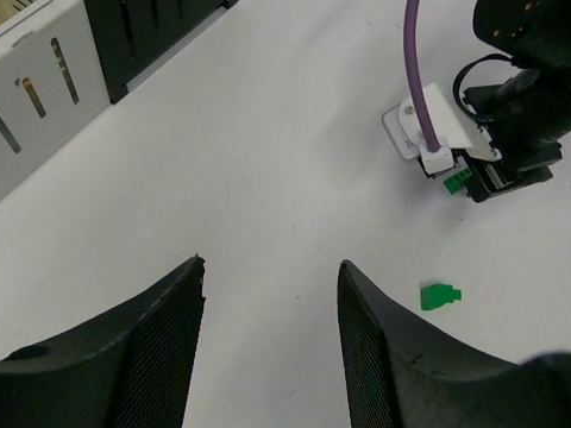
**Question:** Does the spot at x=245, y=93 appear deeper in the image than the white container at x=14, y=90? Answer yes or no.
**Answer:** yes

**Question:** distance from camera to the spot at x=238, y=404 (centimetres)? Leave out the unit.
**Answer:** 36.1

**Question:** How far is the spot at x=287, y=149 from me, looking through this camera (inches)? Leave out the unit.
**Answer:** 17.8

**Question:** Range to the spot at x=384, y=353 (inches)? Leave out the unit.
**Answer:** 3.1

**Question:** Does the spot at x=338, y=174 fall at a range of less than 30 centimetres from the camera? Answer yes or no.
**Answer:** no

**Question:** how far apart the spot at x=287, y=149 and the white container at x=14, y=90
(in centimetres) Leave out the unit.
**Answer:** 23.2

